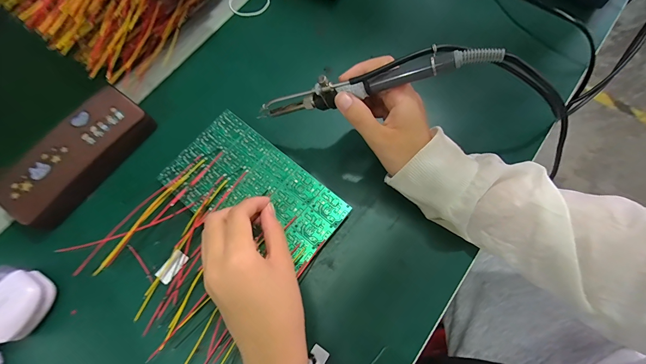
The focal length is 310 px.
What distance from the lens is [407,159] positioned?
0.26 meters

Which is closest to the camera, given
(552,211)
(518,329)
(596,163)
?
(552,211)

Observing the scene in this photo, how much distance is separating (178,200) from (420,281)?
0.25 metres

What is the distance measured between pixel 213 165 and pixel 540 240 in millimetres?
302

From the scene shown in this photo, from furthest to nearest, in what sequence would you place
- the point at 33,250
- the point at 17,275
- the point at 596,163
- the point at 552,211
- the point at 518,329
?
1. the point at 596,163
2. the point at 518,329
3. the point at 33,250
4. the point at 17,275
5. the point at 552,211

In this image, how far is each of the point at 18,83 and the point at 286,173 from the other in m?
0.66

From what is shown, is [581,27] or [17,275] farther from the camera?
[581,27]

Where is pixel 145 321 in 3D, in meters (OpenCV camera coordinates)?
(-0.162, 0.128, 0.279)

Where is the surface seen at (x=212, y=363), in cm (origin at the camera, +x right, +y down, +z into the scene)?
(-9.6, 15.8, 26.5)

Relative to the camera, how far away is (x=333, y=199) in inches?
11.73

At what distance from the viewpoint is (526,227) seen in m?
0.25

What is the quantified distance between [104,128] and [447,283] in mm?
371

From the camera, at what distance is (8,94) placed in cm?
59.0

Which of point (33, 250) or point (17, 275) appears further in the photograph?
point (33, 250)

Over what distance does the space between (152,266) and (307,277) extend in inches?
5.95

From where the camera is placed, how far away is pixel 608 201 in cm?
24.9

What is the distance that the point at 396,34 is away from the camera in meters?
0.40

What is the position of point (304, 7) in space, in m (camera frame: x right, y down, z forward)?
(-0.024, -0.223, 0.391)

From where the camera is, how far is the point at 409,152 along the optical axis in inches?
10.17

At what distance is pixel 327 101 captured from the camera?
26.4 centimetres

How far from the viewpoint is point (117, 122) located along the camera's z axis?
1.034ft

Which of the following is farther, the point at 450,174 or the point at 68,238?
the point at 68,238

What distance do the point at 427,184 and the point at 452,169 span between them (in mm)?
27
